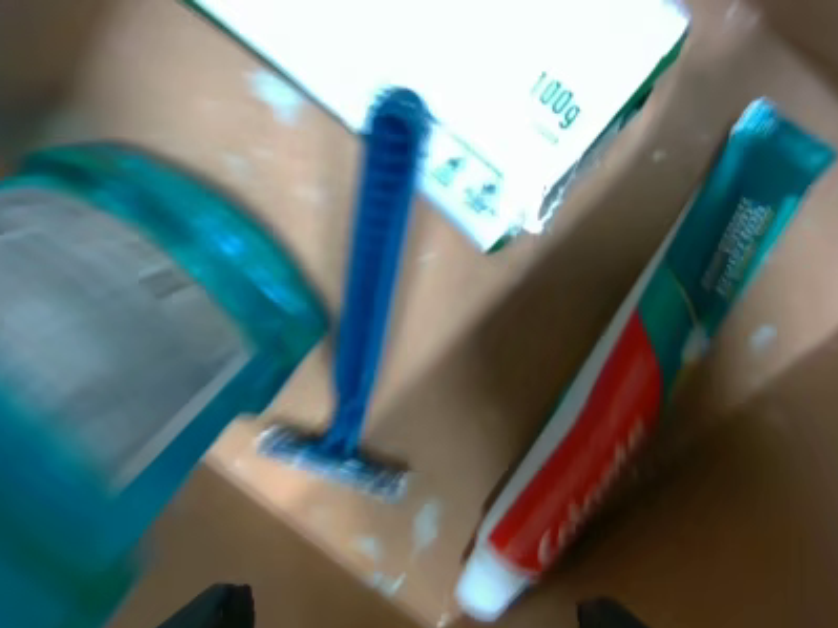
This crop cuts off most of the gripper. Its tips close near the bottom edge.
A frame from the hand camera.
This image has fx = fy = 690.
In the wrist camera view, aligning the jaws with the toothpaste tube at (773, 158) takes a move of 78 mm to the right and 51 mm up.
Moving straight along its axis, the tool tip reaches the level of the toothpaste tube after 80 mm.
